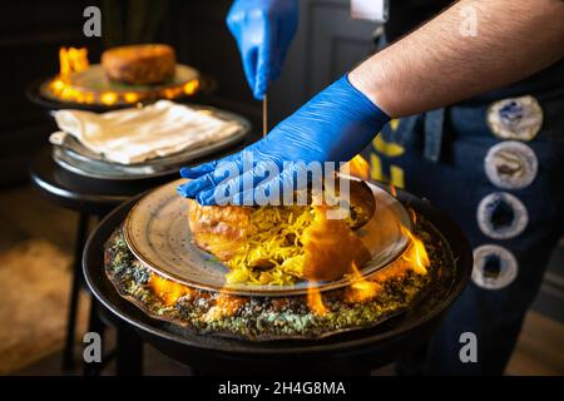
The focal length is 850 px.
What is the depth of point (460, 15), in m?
0.90
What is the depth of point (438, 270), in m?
0.92
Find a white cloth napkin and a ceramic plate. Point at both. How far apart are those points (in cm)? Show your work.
White cloth napkin: pixel (144, 130), depth ~ 135.2 cm
Ceramic plate: pixel (204, 271), depth ~ 90.0 cm
Difference across the image ~ 23.0 cm
Depth difference = 135.2 - 90.0 = 45.2 cm
Total distance = sqrt(difference across the image**2 + depth difference**2) = sqrt(23.0**2 + 45.2**2) = 50.7 cm
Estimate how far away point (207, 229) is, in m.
0.92
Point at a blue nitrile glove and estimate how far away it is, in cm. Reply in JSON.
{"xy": [293, 142], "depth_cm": 97.2}
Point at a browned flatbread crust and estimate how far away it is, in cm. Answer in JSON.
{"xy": [316, 238], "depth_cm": 88.2}
